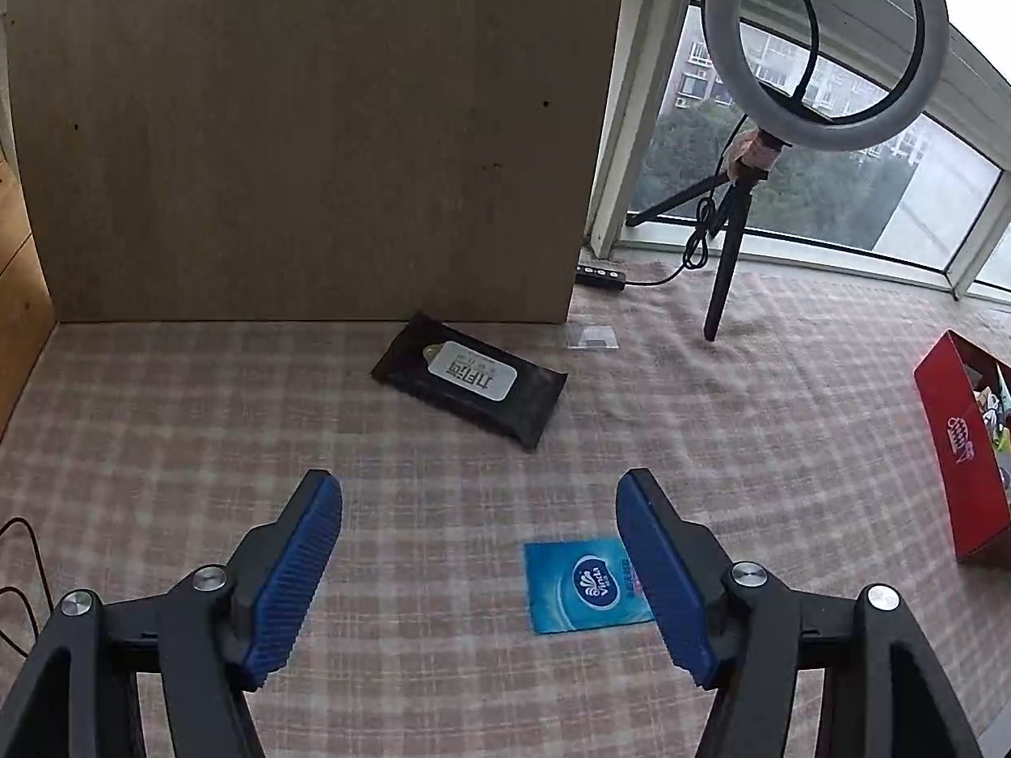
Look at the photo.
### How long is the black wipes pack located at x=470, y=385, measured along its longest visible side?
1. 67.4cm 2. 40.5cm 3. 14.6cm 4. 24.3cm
3. 14.6cm

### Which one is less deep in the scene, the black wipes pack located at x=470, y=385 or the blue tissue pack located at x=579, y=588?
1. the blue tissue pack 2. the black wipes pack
1. the blue tissue pack

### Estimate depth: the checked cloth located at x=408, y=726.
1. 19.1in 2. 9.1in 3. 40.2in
2. 9.1in

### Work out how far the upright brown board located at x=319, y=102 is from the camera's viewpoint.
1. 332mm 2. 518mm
1. 332mm

